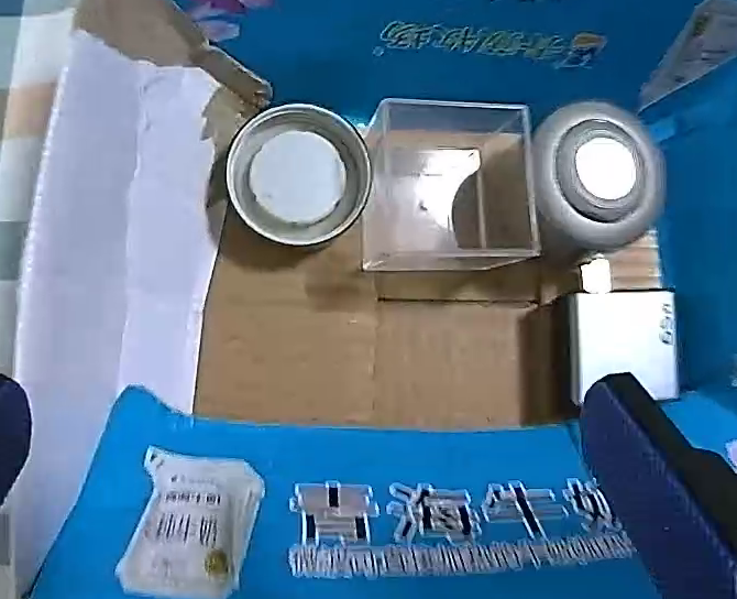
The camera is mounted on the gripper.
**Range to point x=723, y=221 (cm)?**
30.4 centimetres

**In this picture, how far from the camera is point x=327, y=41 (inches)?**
10.8 inches

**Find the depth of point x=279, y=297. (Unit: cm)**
30.8 centimetres

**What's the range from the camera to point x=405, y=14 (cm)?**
26.4 centimetres

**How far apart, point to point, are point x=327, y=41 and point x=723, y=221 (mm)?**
213 millimetres

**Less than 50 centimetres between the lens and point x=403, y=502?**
Yes

